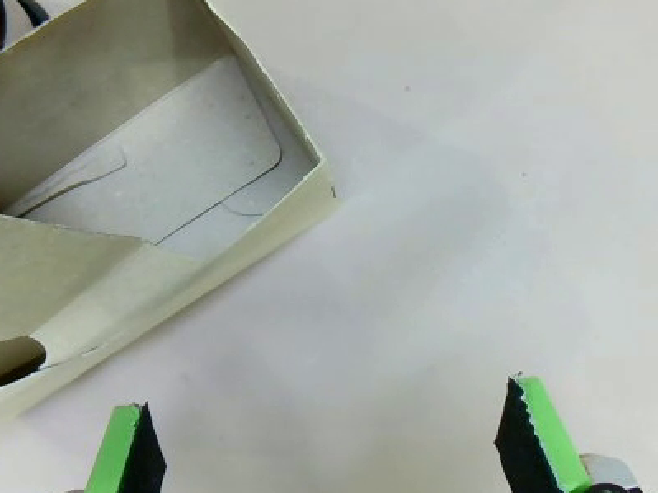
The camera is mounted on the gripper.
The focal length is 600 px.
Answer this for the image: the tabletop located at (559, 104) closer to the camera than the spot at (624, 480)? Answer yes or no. no
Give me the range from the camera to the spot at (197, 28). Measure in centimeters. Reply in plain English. The spot at (197, 28) is at a depth of 21.4 centimeters.
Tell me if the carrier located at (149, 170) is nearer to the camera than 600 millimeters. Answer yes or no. yes
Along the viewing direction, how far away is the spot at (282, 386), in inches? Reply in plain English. Along the camera's viewing axis, the spot at (282, 386) is 9.4 inches out.
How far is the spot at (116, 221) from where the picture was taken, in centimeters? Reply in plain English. The spot at (116, 221) sits 25.0 centimeters from the camera.
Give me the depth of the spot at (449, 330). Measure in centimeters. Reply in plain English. The spot at (449, 330) has a depth from the camera of 23.4 centimeters.
